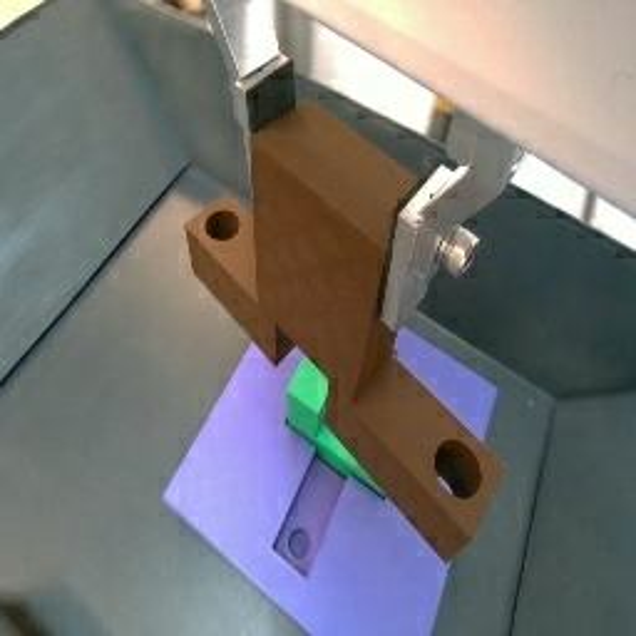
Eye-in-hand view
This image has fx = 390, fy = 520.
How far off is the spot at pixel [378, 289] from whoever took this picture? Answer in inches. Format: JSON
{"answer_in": 4.9}

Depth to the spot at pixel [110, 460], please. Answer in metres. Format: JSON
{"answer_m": 0.395}

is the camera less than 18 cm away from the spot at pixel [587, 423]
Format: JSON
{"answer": false}

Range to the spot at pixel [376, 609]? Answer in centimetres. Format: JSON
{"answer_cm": 30.3}

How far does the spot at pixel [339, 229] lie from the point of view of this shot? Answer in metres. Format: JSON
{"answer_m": 0.126}

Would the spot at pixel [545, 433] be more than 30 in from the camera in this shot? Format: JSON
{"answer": false}

